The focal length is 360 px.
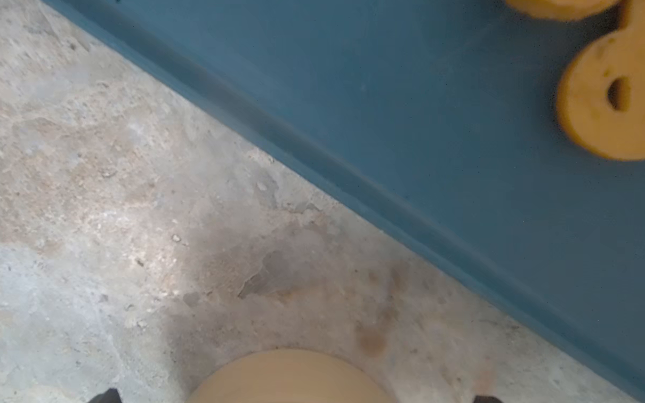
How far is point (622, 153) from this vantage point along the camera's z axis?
9.9 cm

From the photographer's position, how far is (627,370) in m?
0.12

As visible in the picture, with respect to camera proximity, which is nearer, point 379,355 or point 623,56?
point 623,56

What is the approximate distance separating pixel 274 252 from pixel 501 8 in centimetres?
9.0

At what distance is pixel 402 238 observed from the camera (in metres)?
0.11

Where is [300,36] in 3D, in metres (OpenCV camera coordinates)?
(-0.007, -0.042, 0.099)

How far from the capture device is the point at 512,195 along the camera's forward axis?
0.11 metres

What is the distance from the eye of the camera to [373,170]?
107 millimetres

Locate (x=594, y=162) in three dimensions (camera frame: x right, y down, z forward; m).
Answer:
(0.077, -0.010, 0.110)

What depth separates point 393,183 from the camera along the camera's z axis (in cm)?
10.8

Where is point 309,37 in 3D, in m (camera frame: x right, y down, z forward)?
(-0.004, -0.042, 0.099)

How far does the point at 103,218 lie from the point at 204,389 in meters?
0.06

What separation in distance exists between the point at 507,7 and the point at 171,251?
0.12 meters

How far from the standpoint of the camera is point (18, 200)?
0.10m

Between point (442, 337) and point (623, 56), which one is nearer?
point (623, 56)

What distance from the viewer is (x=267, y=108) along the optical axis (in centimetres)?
10.2

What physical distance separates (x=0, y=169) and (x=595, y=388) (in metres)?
0.20

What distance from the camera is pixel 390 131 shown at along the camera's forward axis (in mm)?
105

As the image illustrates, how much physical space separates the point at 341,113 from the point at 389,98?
14mm

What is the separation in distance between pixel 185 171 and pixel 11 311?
7.3 centimetres
